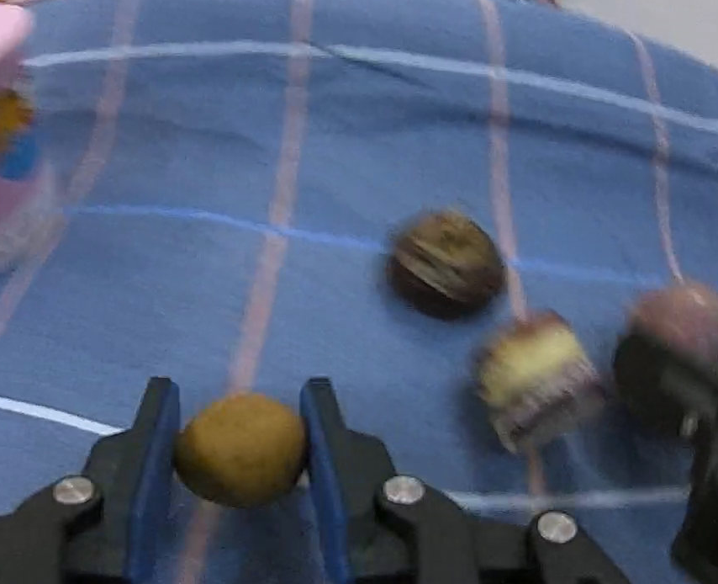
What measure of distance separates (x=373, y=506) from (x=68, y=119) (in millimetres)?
226

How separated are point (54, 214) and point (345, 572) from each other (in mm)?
179

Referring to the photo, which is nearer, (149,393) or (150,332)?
(149,393)

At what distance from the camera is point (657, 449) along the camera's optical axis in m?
0.150

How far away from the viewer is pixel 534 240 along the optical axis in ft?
0.671

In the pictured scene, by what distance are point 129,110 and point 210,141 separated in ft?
0.151

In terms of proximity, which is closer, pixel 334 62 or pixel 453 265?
pixel 453 265

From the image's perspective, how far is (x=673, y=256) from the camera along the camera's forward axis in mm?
213

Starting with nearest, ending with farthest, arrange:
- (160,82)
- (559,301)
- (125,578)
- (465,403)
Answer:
(125,578)
(465,403)
(559,301)
(160,82)

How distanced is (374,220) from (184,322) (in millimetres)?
82

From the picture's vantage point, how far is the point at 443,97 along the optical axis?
0.708ft

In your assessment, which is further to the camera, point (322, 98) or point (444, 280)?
point (322, 98)

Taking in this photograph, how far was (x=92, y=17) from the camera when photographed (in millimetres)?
216

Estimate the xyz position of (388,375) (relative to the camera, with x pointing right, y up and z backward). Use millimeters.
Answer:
(10, -25, -156)

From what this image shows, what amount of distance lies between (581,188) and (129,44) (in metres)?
0.225

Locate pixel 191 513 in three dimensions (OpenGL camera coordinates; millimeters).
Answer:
(-40, -58, -118)

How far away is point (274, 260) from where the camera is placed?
0.178 metres

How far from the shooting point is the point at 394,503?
0.080m

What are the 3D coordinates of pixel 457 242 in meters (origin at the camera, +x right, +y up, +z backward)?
(0.033, 0.016, -0.169)

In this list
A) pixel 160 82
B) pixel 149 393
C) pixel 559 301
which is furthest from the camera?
pixel 160 82

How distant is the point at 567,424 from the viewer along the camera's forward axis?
129 millimetres

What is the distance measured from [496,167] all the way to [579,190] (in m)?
0.042

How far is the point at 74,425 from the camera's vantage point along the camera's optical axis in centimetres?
12.5
